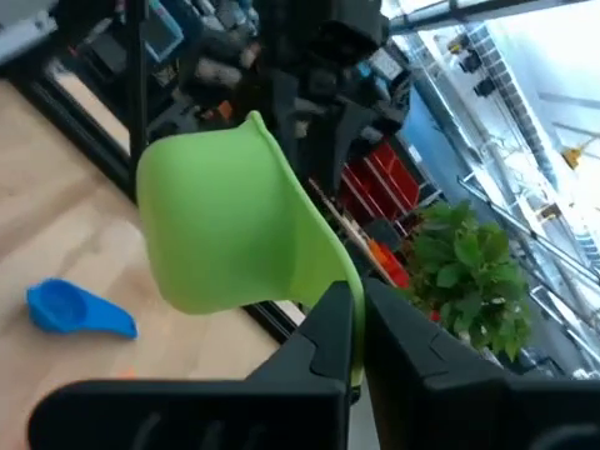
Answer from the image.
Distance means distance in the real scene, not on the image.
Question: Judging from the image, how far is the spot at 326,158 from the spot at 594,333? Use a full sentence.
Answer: The distance separating the spot at 326,158 and the spot at 594,333 is roughly 5.55 m.

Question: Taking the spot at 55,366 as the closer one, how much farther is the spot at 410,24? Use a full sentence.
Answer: From the camera, the spot at 410,24 is more distant than the spot at 55,366 by 3.28 m.

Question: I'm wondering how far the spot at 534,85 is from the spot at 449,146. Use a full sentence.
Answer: A string stretched from the spot at 449,146 to the spot at 534,85 would measure 0.96 m.

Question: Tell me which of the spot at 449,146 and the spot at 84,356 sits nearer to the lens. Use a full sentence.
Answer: Out of the spot at 449,146 and the spot at 84,356, closest to the camera is the spot at 84,356.

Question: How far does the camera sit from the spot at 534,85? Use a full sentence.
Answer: The depth of the spot at 534,85 is 3.74 m.

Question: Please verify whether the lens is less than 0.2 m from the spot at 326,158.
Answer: nope

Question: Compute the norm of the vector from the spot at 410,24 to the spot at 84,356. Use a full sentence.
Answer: The vector from the spot at 410,24 to the spot at 84,356 has a length of 3.96 m.

